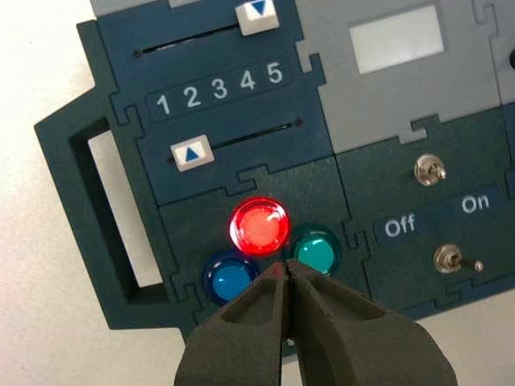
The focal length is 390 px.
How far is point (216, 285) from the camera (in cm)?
20.6
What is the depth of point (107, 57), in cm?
19.4
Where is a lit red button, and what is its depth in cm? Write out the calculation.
Position in the image: (259, 226)
Endpoints: (228, 224), (290, 230)
Span in the image = √((290 - 228)² + (230 - 224)²) = 62 px
Physical span ≈ 3.4 cm
Depth = focal length · physical span / span in the image = 390 · 3.4 / 62 = 21.4 cm
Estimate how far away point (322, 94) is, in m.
0.206
